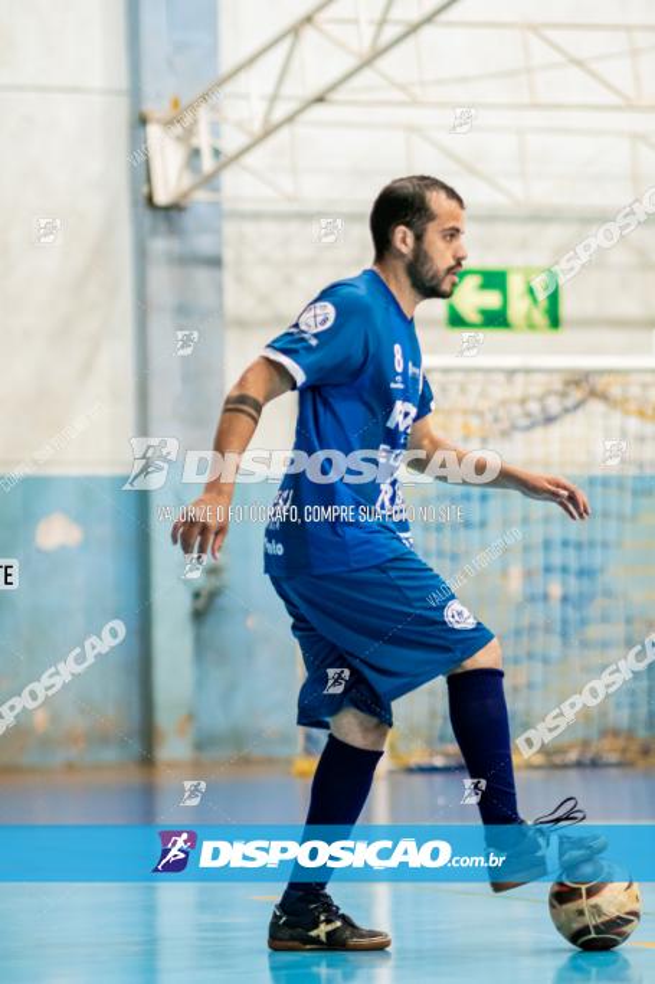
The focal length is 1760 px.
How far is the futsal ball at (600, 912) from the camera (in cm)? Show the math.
Opposite edges: (548, 911), (641, 911)
True span ≈ 20.0 cm
Span in pixels = 641 − 548 = 93 px
Distance = focal length × true span / span in pixels = 1760 × 20.0 / 93 = 378.5 cm
